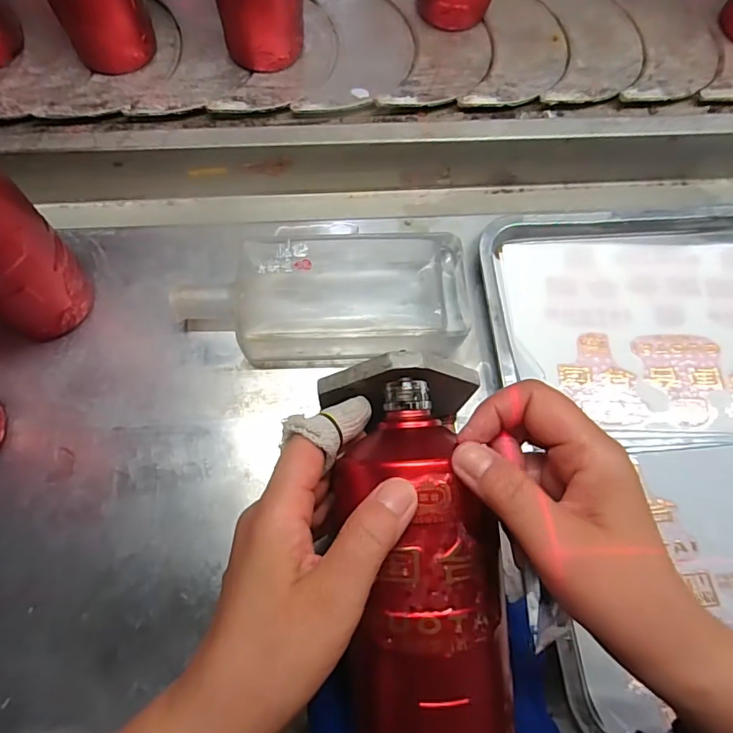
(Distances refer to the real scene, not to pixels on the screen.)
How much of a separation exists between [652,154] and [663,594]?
0.433 m

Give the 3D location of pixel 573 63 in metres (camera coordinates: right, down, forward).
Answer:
(0.205, -0.301, 0.478)

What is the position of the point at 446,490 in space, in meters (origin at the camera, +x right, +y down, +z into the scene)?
(0.036, 0.056, 0.226)

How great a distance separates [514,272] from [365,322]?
151 millimetres

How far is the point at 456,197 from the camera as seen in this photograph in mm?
490

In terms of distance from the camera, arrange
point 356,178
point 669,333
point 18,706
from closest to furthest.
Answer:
1. point 18,706
2. point 669,333
3. point 356,178

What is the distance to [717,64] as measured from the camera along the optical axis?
0.485 metres

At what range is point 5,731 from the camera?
0.303m

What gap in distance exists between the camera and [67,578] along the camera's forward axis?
333mm

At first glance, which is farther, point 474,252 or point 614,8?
point 614,8

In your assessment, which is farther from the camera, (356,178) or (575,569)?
(356,178)

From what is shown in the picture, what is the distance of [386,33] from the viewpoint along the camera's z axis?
0.480m

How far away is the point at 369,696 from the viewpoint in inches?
9.40

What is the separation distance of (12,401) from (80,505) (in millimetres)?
109

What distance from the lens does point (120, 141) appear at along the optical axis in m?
0.408

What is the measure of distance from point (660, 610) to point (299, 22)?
0.505 meters

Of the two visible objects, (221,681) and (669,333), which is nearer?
(221,681)

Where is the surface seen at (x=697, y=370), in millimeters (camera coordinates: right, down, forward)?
(268, 2, 407)

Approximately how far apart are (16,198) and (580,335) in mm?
426

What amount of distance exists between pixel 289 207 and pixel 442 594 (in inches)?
15.26

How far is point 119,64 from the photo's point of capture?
443 mm

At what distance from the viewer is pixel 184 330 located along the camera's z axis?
1.317ft

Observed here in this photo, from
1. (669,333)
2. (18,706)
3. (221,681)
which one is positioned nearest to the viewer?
(221,681)
